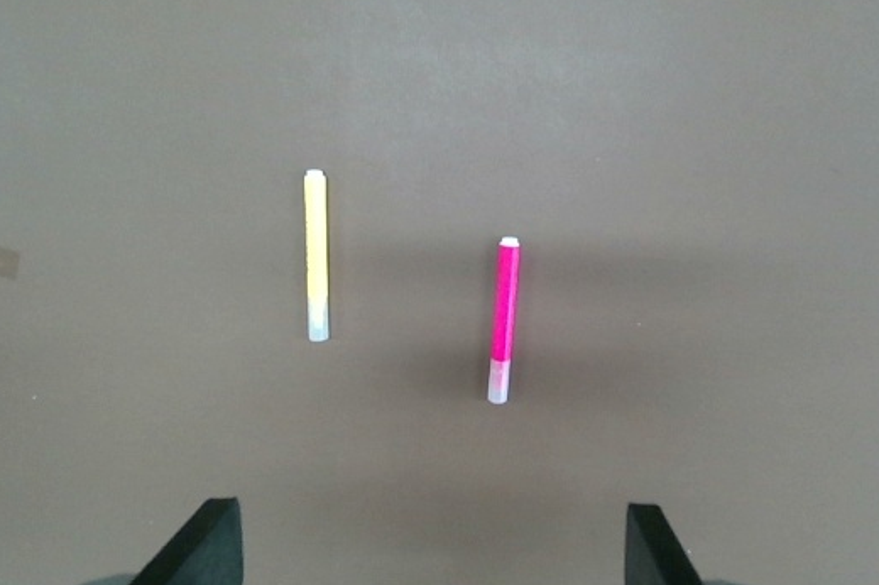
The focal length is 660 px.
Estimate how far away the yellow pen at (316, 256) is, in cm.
51.7
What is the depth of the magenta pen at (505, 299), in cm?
53.0
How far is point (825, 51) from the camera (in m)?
0.48
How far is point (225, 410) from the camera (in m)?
0.54
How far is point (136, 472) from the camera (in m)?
0.55
